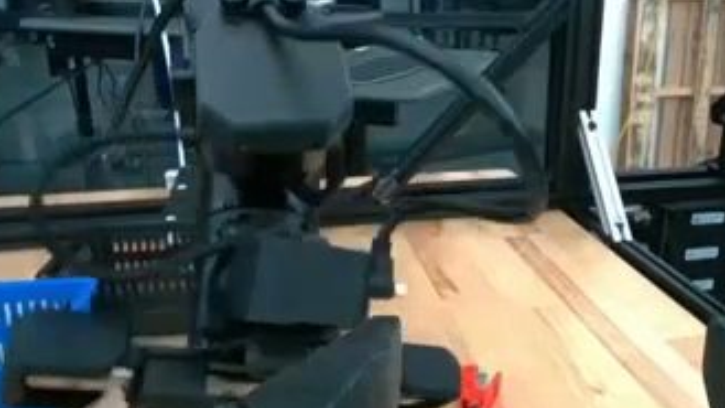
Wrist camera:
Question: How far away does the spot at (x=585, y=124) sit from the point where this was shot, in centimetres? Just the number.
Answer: 74.4

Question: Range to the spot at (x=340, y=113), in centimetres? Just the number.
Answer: 28.7

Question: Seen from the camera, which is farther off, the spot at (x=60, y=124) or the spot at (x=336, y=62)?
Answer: spot at (x=60, y=124)

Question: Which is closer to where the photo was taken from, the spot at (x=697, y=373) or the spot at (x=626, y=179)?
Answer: spot at (x=697, y=373)

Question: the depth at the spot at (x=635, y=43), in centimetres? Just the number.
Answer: 333.2

